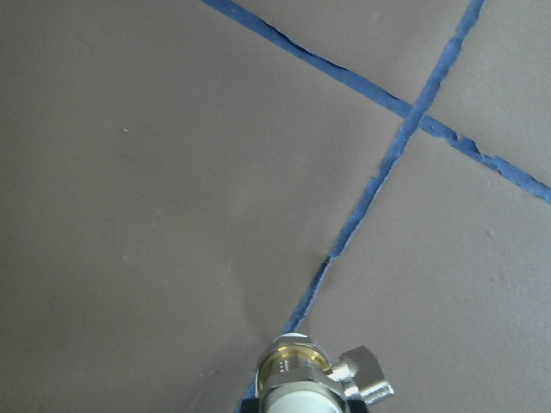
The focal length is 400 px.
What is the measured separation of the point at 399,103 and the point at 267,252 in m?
0.130

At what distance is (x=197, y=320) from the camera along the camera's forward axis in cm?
25.8

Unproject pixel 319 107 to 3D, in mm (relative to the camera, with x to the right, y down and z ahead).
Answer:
(28, -65, 259)

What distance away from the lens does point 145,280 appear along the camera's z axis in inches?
10.11

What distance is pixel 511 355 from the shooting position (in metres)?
0.264

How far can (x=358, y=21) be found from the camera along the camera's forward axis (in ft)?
0.853

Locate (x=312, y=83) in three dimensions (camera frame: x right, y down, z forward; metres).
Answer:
(0.023, -0.081, 0.259)

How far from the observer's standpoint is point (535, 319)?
26.4 centimetres

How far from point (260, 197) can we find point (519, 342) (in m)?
0.196

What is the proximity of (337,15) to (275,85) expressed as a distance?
2.38 inches

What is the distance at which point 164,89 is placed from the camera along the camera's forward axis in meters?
0.257

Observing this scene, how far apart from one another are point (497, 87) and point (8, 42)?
1.041ft

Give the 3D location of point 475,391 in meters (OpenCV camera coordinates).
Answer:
(0.132, 0.120, 0.263)

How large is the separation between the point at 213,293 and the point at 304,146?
0.367ft

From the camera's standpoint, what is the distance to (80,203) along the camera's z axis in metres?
0.256

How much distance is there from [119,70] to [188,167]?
0.076 meters

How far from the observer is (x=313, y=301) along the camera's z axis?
259mm

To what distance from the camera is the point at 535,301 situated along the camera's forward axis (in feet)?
0.866
